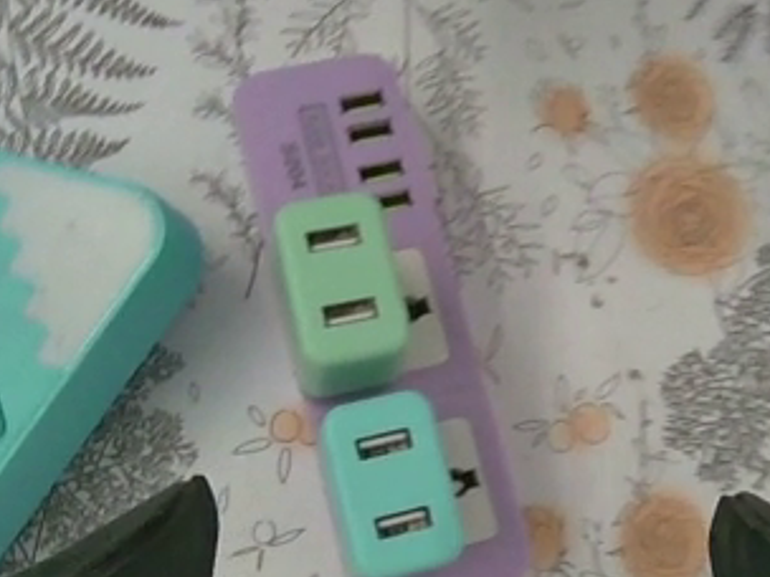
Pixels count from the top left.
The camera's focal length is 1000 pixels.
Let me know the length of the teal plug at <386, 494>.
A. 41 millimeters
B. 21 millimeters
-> A
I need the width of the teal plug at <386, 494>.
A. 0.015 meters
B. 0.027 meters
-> B
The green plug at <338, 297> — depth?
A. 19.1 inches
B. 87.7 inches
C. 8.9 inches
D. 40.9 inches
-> C
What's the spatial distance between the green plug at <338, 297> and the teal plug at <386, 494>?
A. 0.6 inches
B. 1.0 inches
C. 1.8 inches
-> C
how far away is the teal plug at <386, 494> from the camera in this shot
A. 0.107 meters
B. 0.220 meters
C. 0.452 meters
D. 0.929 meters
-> B
